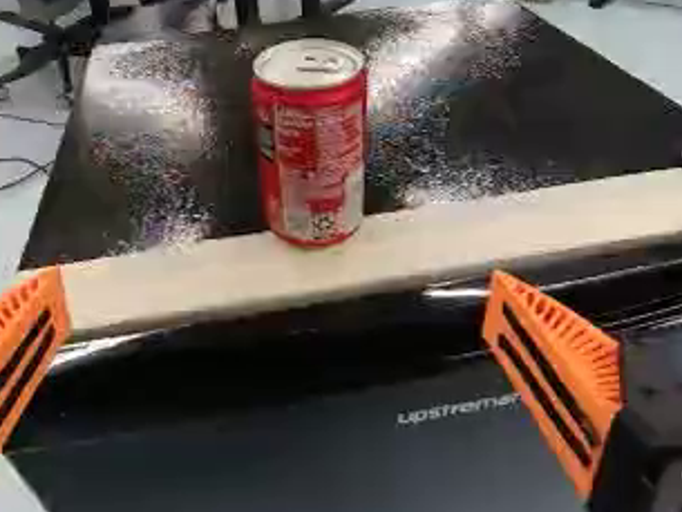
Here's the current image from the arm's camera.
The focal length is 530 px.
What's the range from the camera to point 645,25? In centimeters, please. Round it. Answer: 255 cm from the camera.
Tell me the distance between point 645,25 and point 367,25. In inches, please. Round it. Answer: ~101 in
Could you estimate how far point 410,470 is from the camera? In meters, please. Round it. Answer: The camera is 0.35 m from point 410,470.
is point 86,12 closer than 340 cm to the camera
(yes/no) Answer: Yes
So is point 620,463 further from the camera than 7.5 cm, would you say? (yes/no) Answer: Yes
